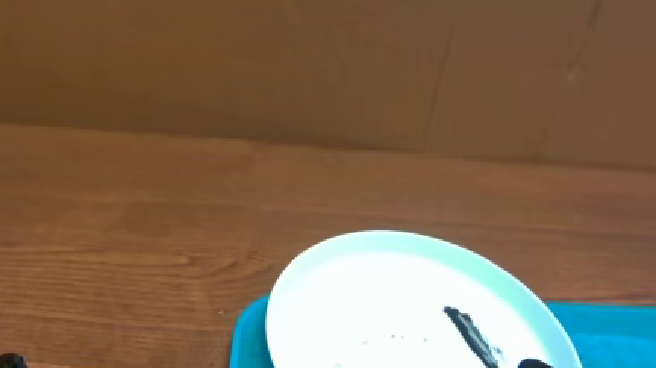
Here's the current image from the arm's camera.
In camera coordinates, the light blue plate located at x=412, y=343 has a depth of 31.4cm.
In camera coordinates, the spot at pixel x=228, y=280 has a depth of 37.1cm.
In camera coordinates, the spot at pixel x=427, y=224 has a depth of 48.2cm.
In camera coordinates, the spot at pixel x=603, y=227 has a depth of 51.5cm.
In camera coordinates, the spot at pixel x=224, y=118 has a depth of 61.7cm.
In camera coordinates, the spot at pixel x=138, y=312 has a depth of 32.7cm.
